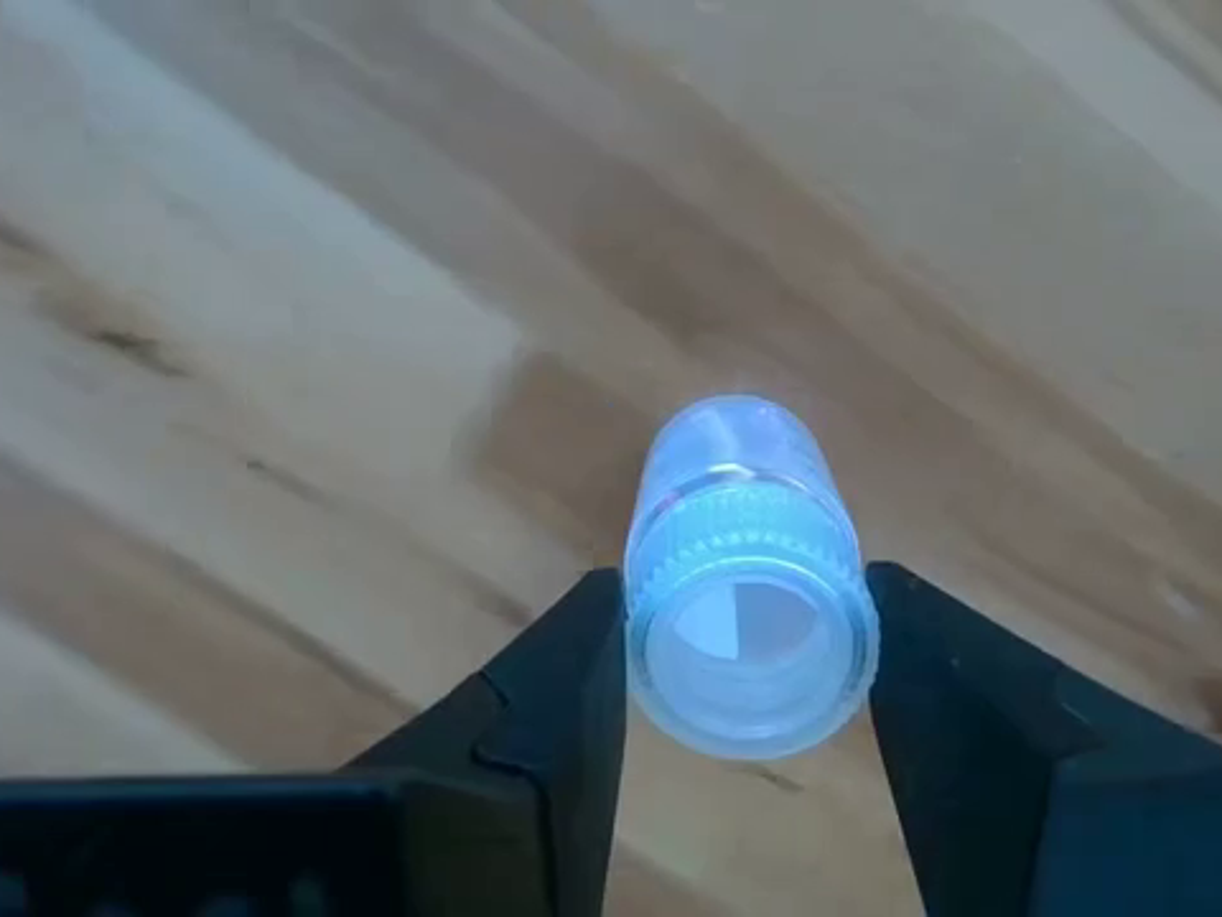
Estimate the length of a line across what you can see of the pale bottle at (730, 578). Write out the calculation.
Physical span ≈ 2.7 cm
Endpoints: (625, 583), (864, 572)
Apparent span = √((864 - 625)² + (583 - 572)²) = 239 px
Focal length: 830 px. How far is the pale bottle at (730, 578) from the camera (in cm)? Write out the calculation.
Distance from the camera = focal length × physical span / apparent span = 830 × 2.7 / 239 = 9.4 cm
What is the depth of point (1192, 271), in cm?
14.1
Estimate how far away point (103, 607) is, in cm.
18.6
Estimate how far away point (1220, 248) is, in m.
0.139
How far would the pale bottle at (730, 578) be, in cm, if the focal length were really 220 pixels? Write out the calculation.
Distance from the camera = focal length × physical span / apparent span = 220 × 2.7 / 239 = 2.5 cm
